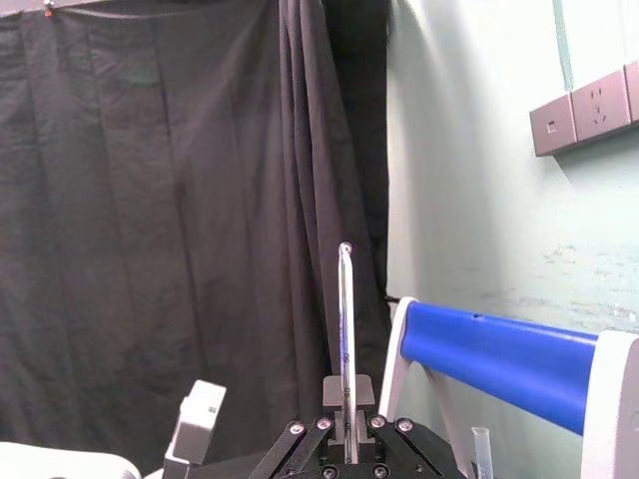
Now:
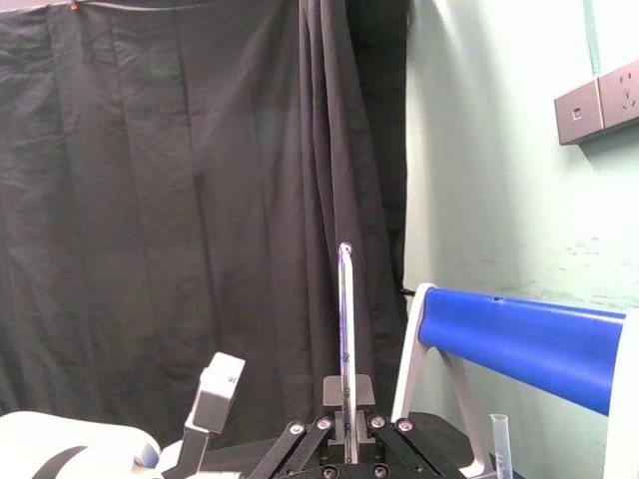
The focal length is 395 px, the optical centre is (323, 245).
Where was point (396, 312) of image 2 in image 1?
[380, 320]
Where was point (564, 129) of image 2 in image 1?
[539, 141]
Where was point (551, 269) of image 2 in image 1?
[530, 277]
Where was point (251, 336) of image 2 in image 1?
[235, 347]
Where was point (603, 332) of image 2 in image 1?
[577, 353]
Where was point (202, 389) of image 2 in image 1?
[182, 420]
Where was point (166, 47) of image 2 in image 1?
[144, 55]
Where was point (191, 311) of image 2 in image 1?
[173, 323]
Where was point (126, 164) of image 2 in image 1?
[104, 174]
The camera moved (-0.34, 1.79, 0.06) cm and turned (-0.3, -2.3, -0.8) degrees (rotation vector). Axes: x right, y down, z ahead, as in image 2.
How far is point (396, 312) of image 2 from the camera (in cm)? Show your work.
Same point in image 1: (380, 320)
Lens distortion: small
Corrected for the turn = (380, 320) rotated by (0.3, 2.3, 0.8) degrees = (395, 319)
Shift in y = 319 - 312 = 7 px, too small to triangulate
Estimated depth ≈ 93.3 cm
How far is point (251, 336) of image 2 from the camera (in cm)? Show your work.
Same point in image 1: (235, 347)
Lens distortion: small
Corrected for the turn = (235, 347) rotated by (0.3, 2.3, 0.8) degrees = (250, 343)
Shift in y = 343 - 336 = 7 px, too small to triangulate
Estimated depth ≈ 117.1 cm
